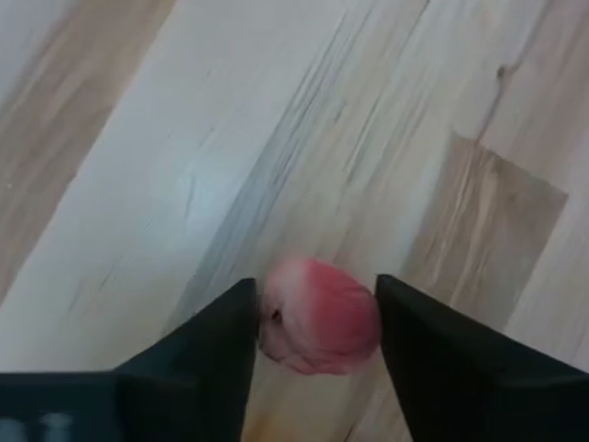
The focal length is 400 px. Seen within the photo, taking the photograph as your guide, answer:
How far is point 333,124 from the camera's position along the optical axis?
0.120 metres

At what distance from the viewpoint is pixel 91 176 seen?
0.114 metres

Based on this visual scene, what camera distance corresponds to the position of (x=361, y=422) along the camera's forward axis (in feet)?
0.382

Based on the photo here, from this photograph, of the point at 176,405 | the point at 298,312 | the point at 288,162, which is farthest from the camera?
the point at 288,162

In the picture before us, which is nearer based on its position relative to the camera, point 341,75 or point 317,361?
point 317,361

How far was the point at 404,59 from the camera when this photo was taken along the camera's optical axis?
12.3cm

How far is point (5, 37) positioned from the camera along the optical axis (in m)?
0.115

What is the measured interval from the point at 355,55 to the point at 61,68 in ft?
0.290

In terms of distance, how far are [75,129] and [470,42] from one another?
0.123 metres

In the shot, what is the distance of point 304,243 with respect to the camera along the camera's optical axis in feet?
0.387

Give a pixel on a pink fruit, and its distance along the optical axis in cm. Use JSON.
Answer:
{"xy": [319, 314], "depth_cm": 9.8}

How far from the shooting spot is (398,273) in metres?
0.119

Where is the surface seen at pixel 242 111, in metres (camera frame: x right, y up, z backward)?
(-0.016, 0.033, -0.119)

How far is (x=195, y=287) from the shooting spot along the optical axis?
0.115 m

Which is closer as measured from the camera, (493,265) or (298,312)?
(298,312)

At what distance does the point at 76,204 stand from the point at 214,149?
0.044 meters

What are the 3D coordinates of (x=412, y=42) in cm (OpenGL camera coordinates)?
(3.6, 5.5, -12.3)
